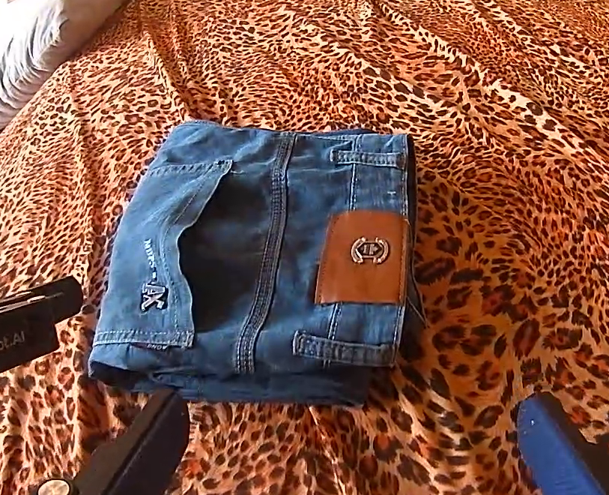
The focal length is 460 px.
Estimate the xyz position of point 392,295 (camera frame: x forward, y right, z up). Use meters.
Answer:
(0.274, 0.053, -0.029)

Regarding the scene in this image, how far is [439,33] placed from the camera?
0.562 meters

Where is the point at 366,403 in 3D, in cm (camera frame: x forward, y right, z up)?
(28.4, 3.9, -9.9)

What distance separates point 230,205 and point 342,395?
0.512 feet

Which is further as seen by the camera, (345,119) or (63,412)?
(345,119)

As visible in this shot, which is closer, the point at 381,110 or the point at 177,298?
the point at 177,298

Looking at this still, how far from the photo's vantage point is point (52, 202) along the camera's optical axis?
46.3cm

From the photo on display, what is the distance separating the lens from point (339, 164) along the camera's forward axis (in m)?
0.347

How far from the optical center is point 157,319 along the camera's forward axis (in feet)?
0.945

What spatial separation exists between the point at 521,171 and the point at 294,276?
0.790 feet

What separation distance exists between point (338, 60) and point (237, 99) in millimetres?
132

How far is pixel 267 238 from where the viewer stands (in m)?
0.315

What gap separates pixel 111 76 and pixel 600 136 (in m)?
0.636

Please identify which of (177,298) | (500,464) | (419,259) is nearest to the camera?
(500,464)

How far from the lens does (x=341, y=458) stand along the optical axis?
0.264 metres

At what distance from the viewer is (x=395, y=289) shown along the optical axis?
0.276m

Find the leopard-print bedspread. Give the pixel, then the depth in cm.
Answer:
[600,218], 34.5 cm

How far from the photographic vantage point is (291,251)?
30.7 cm
